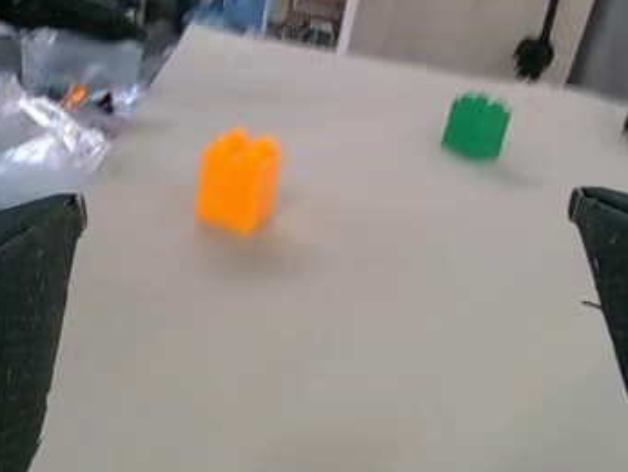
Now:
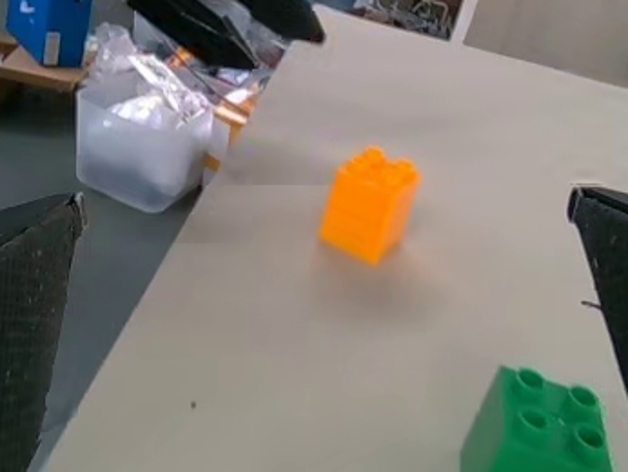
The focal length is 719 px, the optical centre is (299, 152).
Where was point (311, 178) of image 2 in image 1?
[188, 169]
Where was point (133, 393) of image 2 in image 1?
hidden
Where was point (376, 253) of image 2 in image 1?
[248, 223]
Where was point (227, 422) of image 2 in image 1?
[112, 368]
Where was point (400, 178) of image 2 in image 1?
[263, 154]
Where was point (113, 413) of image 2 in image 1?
hidden
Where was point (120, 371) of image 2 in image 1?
hidden
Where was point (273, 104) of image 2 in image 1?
[150, 109]
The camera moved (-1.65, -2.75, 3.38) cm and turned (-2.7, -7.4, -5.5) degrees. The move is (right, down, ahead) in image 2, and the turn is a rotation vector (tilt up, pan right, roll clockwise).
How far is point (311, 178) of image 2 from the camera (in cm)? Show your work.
In image 1: (188, 169)
Lens distortion: small
With the camera's turn undone = (188, 169) rotated by (2.7, 7.4, 5.5) degrees = (282, 129)
Shift in y = 129 - 178 = -49 px
Pixels from centre = 129 - 152 = -23 px
Depth = (focal length × move down - pixels from centre × move ahead) / shift = (719 × (-2.75) - (-23) × 3.38) / (-49) = (-1977.25 - (-77.74)) / (-49) = -1899.51 / (-49) = 38.8 cm
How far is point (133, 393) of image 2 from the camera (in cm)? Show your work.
In image 1: hidden, so can't triangulate
Estimated depth ≈ 23.2 cm
